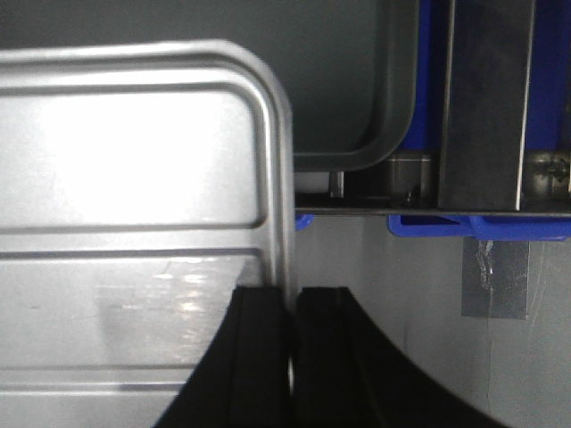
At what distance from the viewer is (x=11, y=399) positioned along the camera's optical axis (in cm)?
14.1

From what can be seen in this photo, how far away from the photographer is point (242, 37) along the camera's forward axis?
24.2 cm

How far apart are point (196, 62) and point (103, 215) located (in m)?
0.050

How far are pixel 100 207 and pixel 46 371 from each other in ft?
0.190

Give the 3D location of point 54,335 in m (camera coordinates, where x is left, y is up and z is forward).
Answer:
(0.070, -0.042, 0.135)

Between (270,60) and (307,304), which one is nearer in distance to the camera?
(307,304)

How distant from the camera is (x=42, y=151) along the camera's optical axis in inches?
4.83

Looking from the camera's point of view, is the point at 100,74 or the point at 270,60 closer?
the point at 100,74

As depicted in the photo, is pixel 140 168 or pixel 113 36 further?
pixel 113 36

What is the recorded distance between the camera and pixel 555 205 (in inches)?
9.32

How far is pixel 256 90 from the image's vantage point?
0.117 metres

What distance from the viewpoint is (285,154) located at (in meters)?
0.120

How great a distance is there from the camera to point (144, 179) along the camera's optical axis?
4.84 inches

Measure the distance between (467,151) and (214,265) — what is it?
0.166m

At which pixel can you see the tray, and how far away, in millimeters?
(135, 178), 123 millimeters

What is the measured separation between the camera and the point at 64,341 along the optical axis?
136 mm

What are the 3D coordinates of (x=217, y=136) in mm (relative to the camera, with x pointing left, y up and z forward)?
(18, 17, 119)

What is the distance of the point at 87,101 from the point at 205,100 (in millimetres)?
32
